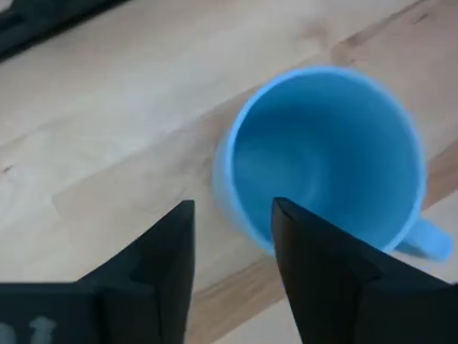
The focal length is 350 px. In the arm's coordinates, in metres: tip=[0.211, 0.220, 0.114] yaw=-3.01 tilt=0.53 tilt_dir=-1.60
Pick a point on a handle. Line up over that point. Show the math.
Handle: at (427, 243)
Spot straight below the gripper: (199, 214)
Offset right in the image ≈ 0.098 m
Offset up in the image ≈ -0.013 m
Image right, in the arm's axes = (cos(yaw), sin(yaw)) = (cos(-3.01), sin(-3.01)) = (-0.991, -0.131)
Image up, in the arm's axes = (-sin(yaw), cos(yaw)) = (0.131, -0.991)
Move = offset right × image right + offset up × image up = 0.098 × (-0.991, -0.131) + (-0.013) × (0.131, -0.991) = (-0.099, 0.000) m
Goal = tip + move = (0.211, 0.220) + (-0.099, 0.000) = (0.112, 0.220) m
Length of the move = √((-0.099)² + 0.000²) = 0.099 m
Lined up before moving (within 0.02 m)? 0.099 ≥ 0.02, so no
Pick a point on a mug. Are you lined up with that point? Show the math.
Mug: at (319, 148)
Spot straight below the gripper: (199, 214)
Offset right in the image ≈ 0.076 m
Offset up in the image ≈ 0.041 m
Image right, in the arm's axes = (cos(yaw), sin(yaw)) = (cos(-3.01), sin(-3.01)) = (-0.991, -0.131)
Image up, in the arm's axes = (-sin(yaw), cos(yaw)) = (0.131, -0.991)
Move = offset right × image right + offset up × image up = 0.076 × (-0.991, -0.131) + 0.041 × (0.131, -0.991) = (-0.070, -0.051) m
Goal = tip + move = (0.211, 0.220) + (-0.070, -0.051) = (0.141, 0.169) m
Length of the move = √((-0.070)² + (-0.051)²) = 0.087 m
Lined up (within 0.02 m)? 0.087 ≥ 0.02, so no
